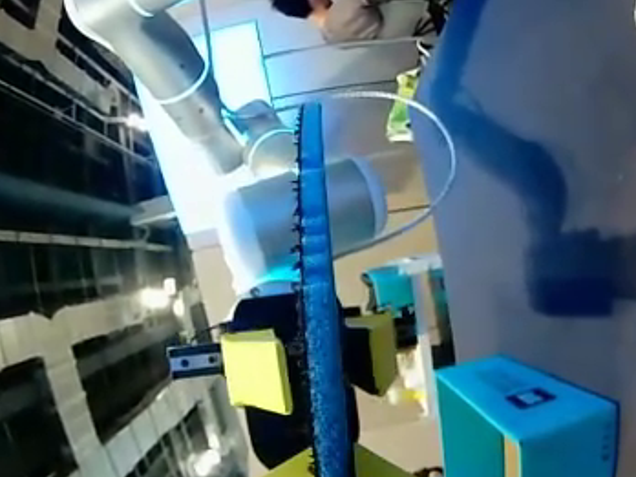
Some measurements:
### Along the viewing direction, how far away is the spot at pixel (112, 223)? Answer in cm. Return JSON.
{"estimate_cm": 508}

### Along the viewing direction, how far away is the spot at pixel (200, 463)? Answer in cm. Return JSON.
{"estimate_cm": 573}

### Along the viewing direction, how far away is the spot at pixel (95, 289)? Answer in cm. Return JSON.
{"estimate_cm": 459}

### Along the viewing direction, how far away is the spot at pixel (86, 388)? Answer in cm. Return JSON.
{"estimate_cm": 394}

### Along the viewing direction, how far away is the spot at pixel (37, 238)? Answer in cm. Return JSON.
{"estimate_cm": 374}

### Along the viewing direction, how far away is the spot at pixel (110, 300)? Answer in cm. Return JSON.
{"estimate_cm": 481}

